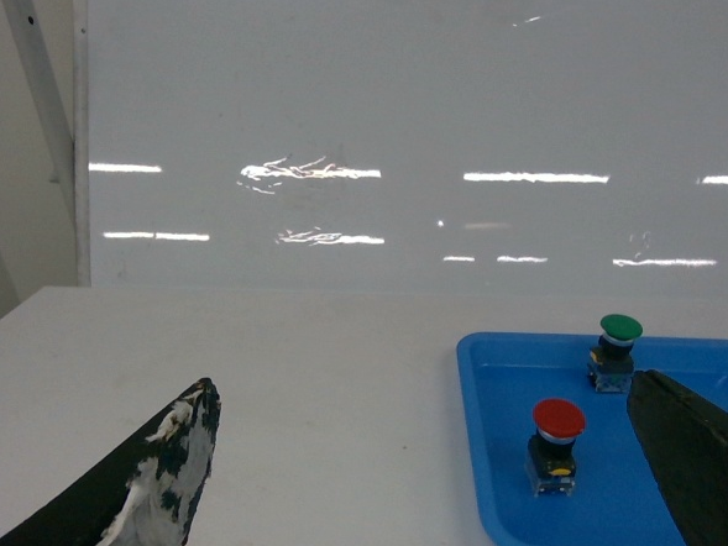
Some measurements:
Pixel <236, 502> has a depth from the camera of 41 cm.
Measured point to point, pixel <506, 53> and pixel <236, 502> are 61 cm apart.
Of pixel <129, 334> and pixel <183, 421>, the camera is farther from pixel <129, 334>.
